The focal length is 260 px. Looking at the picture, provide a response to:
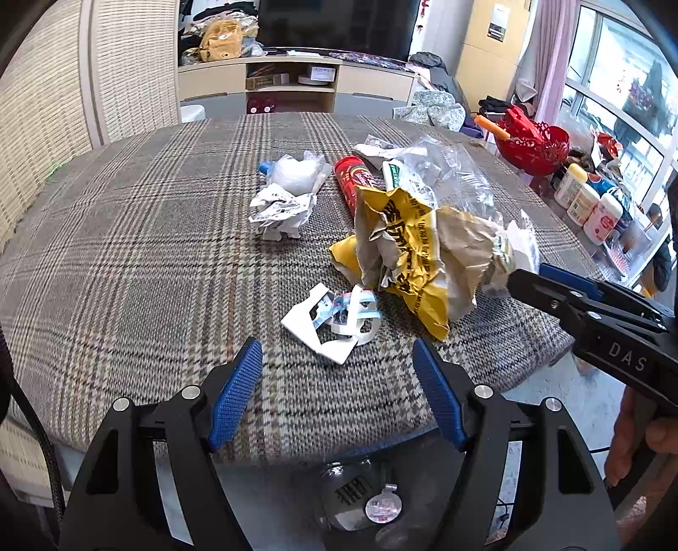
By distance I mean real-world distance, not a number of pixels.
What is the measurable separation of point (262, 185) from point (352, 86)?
4.443ft

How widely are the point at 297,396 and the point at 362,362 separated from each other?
4.4 cm

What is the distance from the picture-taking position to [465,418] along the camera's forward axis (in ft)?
0.209

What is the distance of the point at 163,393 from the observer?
0.114m

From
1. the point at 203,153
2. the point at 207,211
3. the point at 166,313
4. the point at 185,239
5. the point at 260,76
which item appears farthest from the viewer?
the point at 260,76

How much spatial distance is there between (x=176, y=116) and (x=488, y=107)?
1.771m

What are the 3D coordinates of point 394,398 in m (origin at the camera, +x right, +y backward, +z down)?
(0.031, -0.135, 0.072)

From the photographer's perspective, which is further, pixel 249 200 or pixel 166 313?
pixel 249 200

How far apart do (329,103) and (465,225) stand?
152.7 cm

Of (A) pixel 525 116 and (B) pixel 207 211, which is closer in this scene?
(B) pixel 207 211

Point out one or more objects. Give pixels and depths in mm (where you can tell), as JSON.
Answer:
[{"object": "plaid worktop", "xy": [126, 263], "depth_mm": 166}, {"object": "pink curtain", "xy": [551, 55]}]

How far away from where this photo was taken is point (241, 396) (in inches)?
3.50

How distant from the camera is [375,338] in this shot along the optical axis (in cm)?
16.0

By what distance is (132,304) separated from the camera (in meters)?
0.145

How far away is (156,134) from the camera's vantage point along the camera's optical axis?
1.148 feet

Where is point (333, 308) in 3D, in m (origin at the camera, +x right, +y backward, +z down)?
(-0.003, -0.153, 0.021)

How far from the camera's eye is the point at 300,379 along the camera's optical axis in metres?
0.137

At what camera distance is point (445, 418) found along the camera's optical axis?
0.236ft
